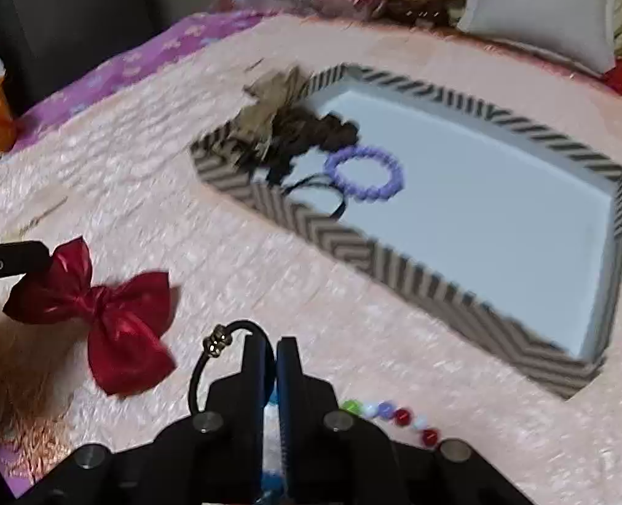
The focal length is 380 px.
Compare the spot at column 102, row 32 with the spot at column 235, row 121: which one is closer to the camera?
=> The spot at column 235, row 121.
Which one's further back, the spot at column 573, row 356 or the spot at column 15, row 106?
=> The spot at column 15, row 106.
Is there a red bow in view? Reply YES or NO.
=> YES.
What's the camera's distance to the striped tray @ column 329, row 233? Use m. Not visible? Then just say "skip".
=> 0.232 m.
